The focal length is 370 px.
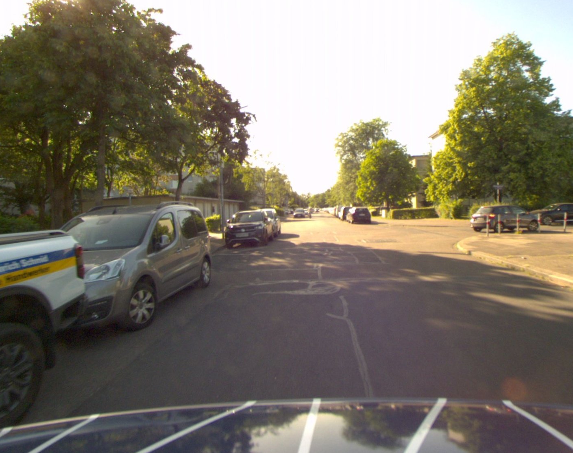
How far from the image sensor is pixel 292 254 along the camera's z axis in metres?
13.5

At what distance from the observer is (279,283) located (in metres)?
8.66

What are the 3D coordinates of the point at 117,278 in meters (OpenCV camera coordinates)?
(-2.06, 0.64, 4.81)

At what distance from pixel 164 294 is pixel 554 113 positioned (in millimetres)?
35414

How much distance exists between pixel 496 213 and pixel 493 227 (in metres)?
0.74

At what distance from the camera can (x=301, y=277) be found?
9.14 meters

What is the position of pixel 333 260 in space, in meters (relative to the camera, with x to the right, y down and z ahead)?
(1.52, 1.06, 11.49)

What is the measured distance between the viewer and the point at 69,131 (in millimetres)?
15358

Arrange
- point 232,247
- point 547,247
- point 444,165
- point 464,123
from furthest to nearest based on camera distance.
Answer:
1. point 444,165
2. point 464,123
3. point 232,247
4. point 547,247

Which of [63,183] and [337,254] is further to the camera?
[63,183]

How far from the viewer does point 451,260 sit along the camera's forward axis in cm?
1078

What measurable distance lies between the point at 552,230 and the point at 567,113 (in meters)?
16.8

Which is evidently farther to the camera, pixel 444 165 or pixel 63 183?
pixel 444 165

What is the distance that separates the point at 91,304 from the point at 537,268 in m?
9.14

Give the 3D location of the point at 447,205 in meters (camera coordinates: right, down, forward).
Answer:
(15.58, -1.99, 34.27)

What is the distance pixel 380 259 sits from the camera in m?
11.4

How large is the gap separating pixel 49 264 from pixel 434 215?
128ft

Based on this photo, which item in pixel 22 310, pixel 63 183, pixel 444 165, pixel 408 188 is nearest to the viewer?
pixel 22 310

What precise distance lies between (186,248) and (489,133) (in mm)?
32796

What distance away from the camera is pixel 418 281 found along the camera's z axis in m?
8.02

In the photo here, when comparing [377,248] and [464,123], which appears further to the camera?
[464,123]

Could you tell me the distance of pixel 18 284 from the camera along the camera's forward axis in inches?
122

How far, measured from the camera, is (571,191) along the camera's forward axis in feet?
119
